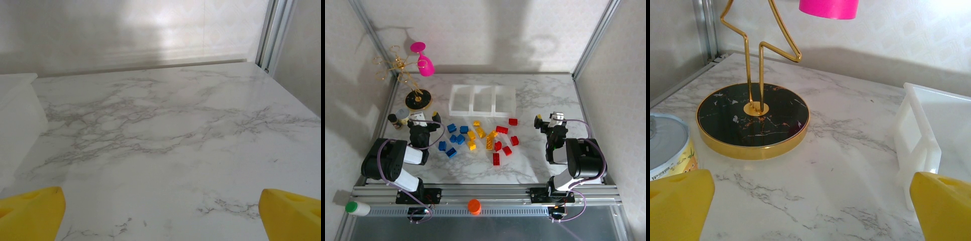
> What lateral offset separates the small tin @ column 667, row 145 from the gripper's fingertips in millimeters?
left: 117
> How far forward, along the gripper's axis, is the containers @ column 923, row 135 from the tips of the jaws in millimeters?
98
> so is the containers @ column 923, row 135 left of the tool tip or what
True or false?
false
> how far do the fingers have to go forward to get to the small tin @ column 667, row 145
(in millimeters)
56
